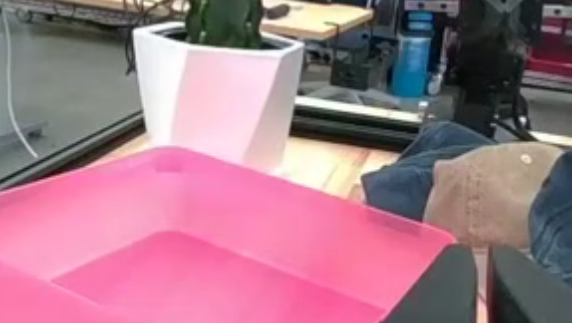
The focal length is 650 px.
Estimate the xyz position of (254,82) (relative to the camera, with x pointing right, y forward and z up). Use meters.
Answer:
(-0.023, 0.560, 0.066)

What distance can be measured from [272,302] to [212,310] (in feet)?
0.131

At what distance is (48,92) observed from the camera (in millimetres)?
4015

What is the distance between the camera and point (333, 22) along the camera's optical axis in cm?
228.9

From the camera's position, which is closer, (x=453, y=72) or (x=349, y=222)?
(x=349, y=222)

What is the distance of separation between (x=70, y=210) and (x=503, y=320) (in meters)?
0.421

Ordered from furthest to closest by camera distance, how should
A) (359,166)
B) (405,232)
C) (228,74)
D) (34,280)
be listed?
1. (359,166)
2. (228,74)
3. (405,232)
4. (34,280)

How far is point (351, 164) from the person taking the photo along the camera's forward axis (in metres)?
0.724

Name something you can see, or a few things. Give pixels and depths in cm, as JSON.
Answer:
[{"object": "pink tray", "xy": [190, 276], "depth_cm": 48.0}]

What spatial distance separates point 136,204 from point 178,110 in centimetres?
9.0

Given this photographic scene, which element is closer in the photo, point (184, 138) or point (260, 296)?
point (260, 296)

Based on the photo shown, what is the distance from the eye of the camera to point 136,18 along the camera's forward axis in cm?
226.4

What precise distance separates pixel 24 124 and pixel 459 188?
3.334 metres

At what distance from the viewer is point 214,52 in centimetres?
54.4

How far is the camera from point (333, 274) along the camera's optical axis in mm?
468

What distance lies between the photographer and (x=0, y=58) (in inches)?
130.93

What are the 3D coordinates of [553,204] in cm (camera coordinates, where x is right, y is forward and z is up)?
(18.4, 42.0, -3.0)

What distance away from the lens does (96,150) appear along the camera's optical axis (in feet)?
2.304
